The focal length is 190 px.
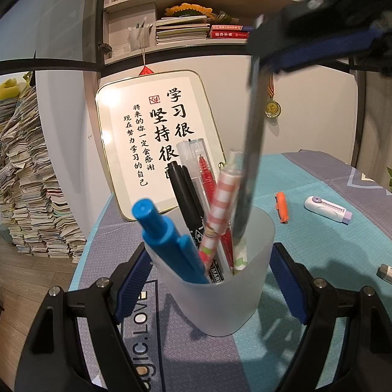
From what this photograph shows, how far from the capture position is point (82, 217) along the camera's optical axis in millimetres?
659

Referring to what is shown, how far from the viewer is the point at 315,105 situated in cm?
53.6

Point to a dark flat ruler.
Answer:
(249,168)

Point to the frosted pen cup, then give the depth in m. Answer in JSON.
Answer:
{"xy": [212, 286], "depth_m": 0.076}

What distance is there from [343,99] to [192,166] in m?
0.823

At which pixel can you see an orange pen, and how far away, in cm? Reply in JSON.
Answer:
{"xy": [281, 207], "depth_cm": 24.3}

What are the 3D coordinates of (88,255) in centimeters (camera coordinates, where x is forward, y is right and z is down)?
(21.8, -15.3, 8.1)

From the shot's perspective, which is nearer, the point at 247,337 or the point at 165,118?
the point at 247,337

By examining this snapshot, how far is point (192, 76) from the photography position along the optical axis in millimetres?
291

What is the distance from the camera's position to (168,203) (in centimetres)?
28.5

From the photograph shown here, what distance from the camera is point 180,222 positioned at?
13.3cm

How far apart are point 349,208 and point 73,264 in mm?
1209

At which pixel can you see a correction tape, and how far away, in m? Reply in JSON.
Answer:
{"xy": [328, 209], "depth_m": 0.214}

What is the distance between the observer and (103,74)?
483 millimetres

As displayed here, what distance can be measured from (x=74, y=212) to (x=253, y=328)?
0.761 metres

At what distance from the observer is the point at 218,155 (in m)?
0.308

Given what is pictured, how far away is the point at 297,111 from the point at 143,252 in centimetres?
69.2

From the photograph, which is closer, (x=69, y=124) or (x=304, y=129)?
(x=69, y=124)

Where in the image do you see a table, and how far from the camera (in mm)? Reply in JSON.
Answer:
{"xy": [341, 266], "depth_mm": 145}

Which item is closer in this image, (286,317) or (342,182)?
(286,317)

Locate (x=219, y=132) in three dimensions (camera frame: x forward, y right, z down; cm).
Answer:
(58.9, 7.7, -21.2)

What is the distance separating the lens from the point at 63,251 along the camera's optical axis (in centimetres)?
86.3
